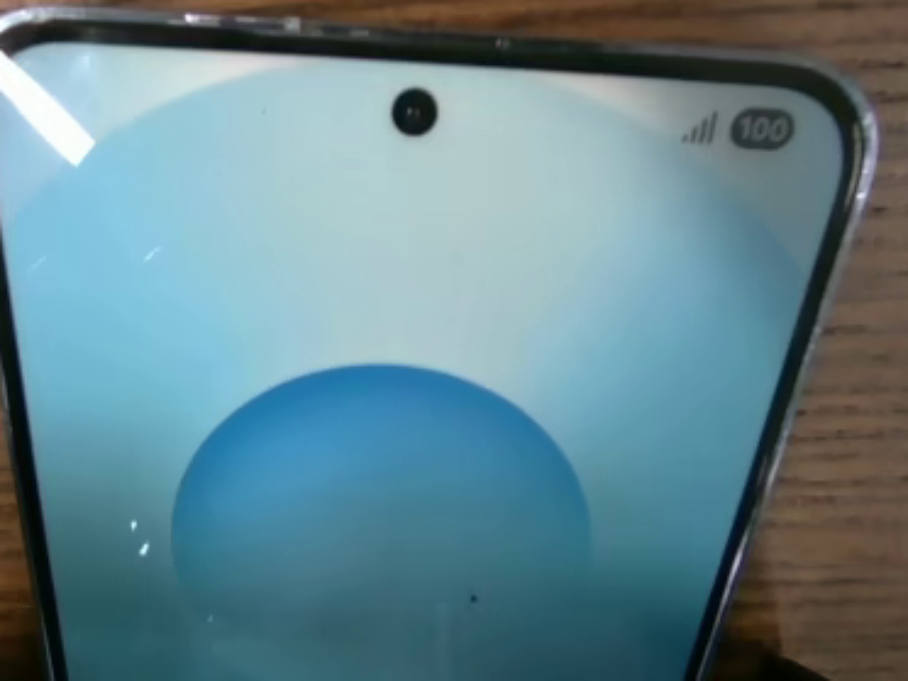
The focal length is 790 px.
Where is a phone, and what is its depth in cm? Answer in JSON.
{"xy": [408, 272], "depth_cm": 6.6}
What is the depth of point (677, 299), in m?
0.07
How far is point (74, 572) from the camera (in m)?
0.08
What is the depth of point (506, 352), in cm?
7.0
